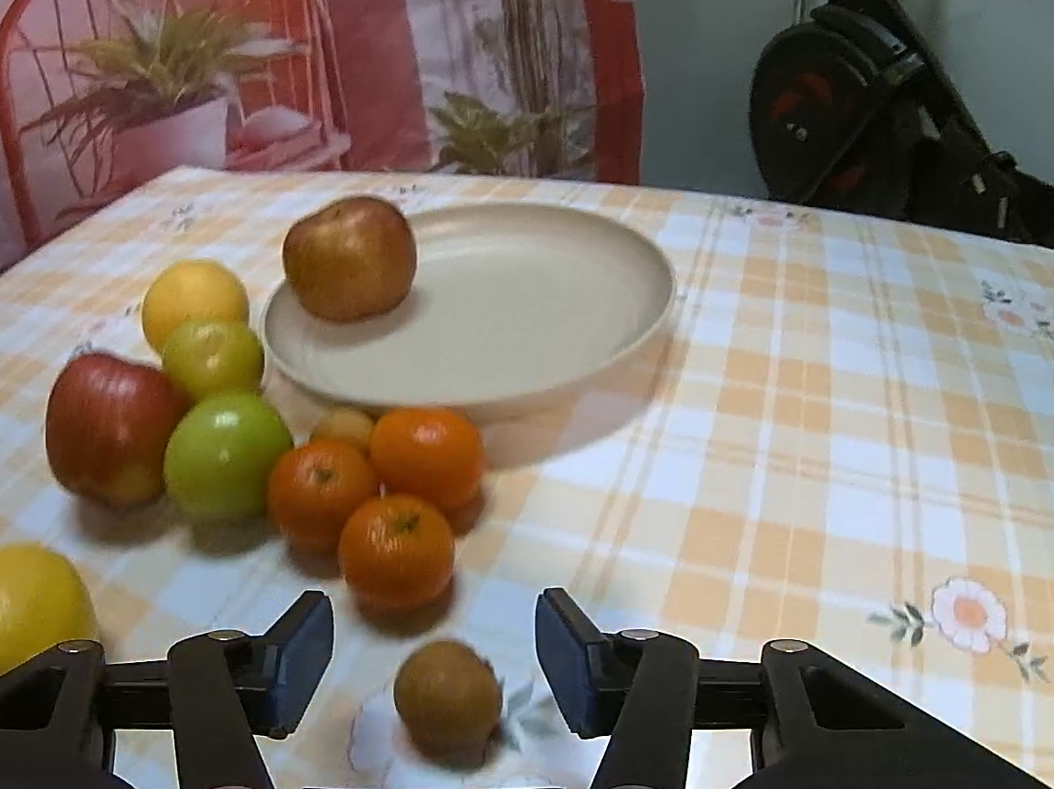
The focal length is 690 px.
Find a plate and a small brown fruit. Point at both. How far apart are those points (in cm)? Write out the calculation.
Plate: pixel (557, 352), depth ~ 29.9 cm
Small brown fruit: pixel (448, 694), depth ~ 16.2 cm
Gap across the image ~ 11.5 cm
Depth gap = 29.9 - 16.2 = 13.7 cm
Total distance = sqrt(gap across the image**2 + depth gap**2) = sqrt(11.5**2 + 13.7**2) = 17.9 cm
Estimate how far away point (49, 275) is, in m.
0.511
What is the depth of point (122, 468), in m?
0.238
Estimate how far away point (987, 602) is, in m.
0.166
